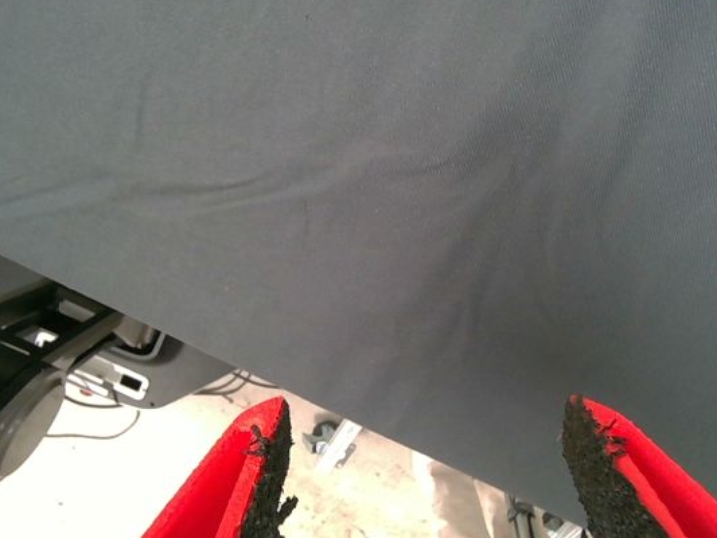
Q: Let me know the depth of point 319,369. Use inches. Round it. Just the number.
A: 10
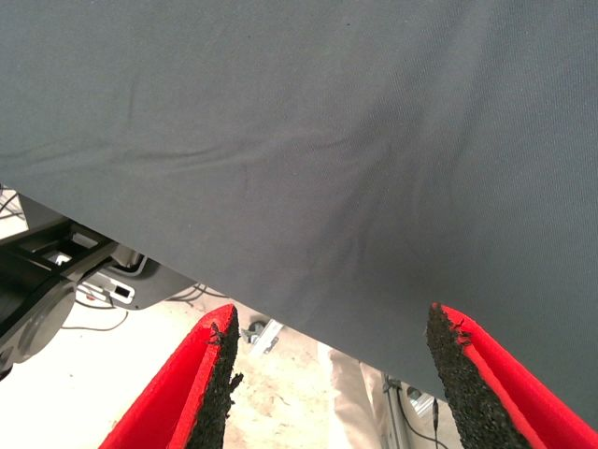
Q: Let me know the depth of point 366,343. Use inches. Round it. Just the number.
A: 11
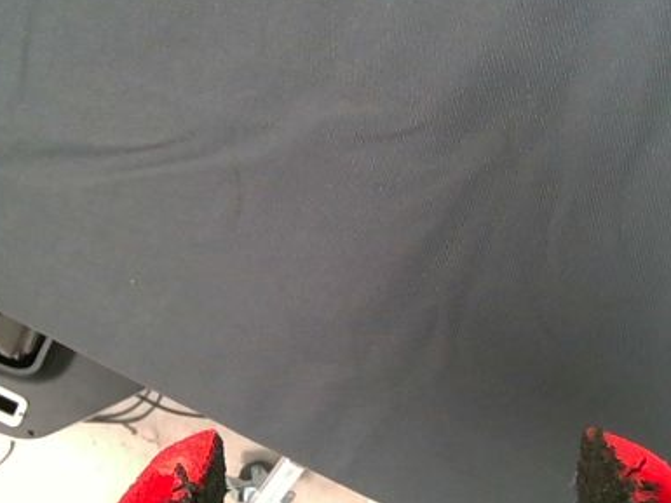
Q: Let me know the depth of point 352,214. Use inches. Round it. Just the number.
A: 9
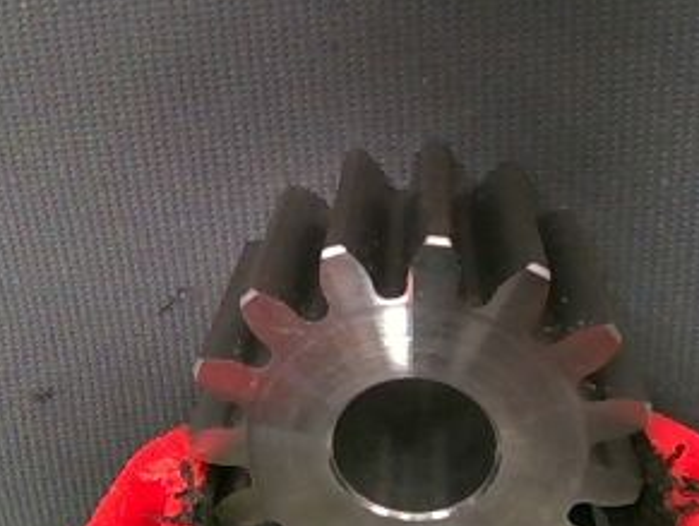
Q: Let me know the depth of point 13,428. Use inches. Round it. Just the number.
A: 5
